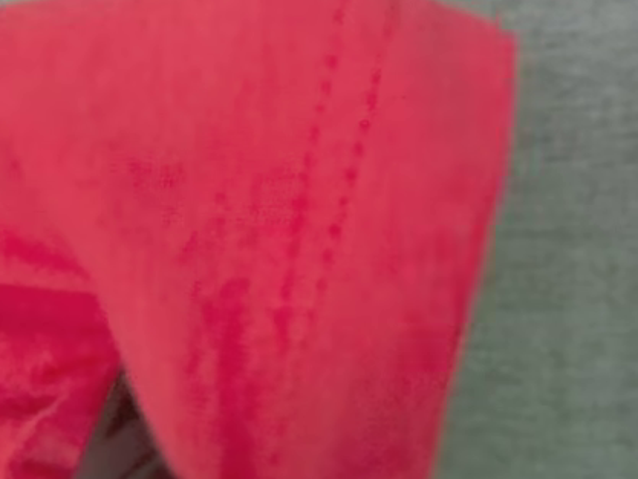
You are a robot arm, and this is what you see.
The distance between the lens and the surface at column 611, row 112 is 4.5 inches.
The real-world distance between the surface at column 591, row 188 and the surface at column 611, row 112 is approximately 0.4 inches.
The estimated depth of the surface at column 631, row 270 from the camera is 4.5 inches.
